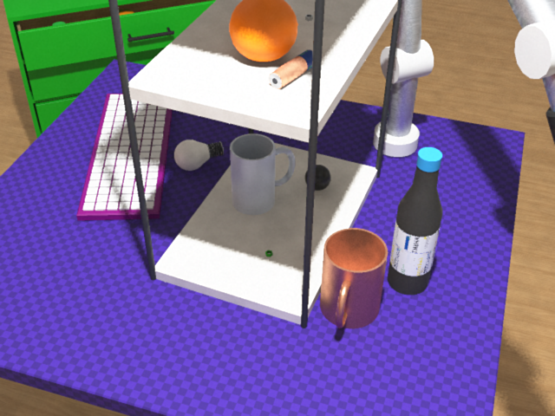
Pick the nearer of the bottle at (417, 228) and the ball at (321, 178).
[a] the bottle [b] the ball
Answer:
[a]
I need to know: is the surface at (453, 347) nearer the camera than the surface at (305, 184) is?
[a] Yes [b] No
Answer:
[a]
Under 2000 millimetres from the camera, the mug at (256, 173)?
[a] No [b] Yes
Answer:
[b]
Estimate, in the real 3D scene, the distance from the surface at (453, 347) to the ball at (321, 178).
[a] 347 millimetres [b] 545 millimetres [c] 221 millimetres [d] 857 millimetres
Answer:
[a]
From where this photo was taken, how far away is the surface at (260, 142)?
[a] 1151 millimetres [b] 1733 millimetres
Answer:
[a]
